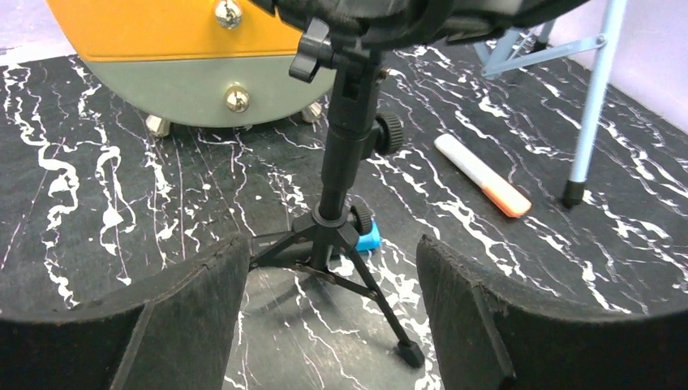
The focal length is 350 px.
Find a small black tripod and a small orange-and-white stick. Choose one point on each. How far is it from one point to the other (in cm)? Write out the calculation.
Small black tripod: pixel (364, 132), depth ≈ 15.8 cm
Small orange-and-white stick: pixel (500, 191), depth ≈ 34.5 cm
Difference in the image plane ≈ 15.0 cm
Depth difference = 34.5 − 15.8 = 18.7 cm
Total distance = √(difference in the image plane² + depth difference²) = √(15.0² + 18.7²) = 24.0 cm
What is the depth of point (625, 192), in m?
0.392
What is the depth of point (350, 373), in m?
0.245
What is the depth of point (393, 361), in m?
0.253
